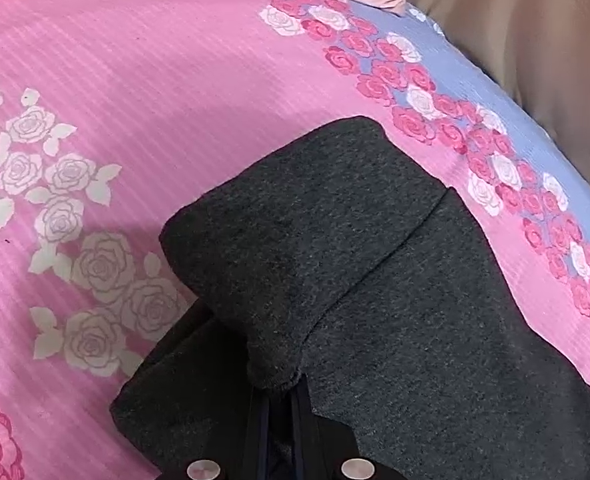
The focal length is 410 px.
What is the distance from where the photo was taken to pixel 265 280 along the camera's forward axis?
121 millimetres

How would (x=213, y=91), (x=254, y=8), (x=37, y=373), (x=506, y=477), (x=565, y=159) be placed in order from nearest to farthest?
(x=37, y=373), (x=506, y=477), (x=213, y=91), (x=254, y=8), (x=565, y=159)

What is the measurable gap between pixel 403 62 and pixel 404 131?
0.325 ft

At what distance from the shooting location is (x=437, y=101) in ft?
1.02

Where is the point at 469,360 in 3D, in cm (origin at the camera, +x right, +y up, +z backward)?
(7.5, -5.0, -16.0)

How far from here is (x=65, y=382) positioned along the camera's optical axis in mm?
119

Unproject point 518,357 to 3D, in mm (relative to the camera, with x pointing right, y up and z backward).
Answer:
(111, -54, -175)

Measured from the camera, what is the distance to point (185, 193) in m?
0.18

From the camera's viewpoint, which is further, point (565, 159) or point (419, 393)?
point (565, 159)

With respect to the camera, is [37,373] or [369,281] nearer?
[37,373]

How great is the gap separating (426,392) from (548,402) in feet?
0.29

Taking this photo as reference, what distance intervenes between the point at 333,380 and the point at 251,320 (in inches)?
1.64

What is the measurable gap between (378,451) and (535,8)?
41.1 centimetres

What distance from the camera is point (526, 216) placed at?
0.942 ft

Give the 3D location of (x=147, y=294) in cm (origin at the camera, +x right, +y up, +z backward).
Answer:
(-5.6, -2.0, -14.7)

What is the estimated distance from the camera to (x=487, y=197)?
27.3 centimetres

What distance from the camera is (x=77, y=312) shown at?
133mm

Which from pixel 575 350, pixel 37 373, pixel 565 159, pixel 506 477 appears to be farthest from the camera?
pixel 565 159

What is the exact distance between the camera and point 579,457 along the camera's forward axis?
168 millimetres

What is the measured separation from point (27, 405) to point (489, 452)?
18.2 cm

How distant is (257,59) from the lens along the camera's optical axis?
0.807 ft

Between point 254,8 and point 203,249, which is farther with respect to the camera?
point 254,8

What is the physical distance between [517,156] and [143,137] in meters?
0.31
